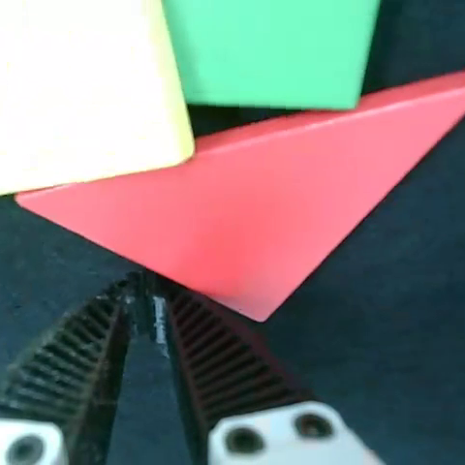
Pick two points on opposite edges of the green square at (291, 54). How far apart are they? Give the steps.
Physical size ~ 3.5 cm
Edge pixels: (175, 54), (367, 54)
Apparent size = 367 - 175 = 192 px
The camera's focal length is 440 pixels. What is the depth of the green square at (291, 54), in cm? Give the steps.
Depth = focal length * physical size / apparent size = 440 * 3.5 / 192 = 8.0 cm
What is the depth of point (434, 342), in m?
0.119
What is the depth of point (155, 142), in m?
0.090
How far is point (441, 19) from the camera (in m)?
0.081
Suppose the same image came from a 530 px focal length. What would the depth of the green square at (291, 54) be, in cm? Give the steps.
Depth = focal length * physical size / apparent size = 530 * 3.5 / 192 = 9.7 cm
